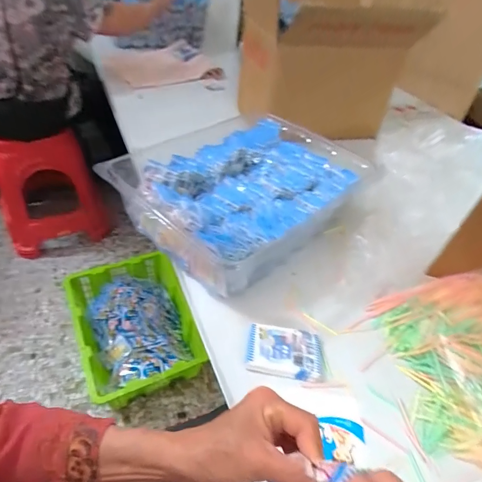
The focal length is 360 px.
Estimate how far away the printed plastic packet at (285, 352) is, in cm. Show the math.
Edge pixels: (247, 346), (324, 360)
Physical size: about 11.7 cm
Size in the image = sqrt((324 - 247)^2 + (360 - 346)^2) = 78 px
Distance = focal length * physical size / size in the image = 360 * 11.7 / 78 = 54.0 cm
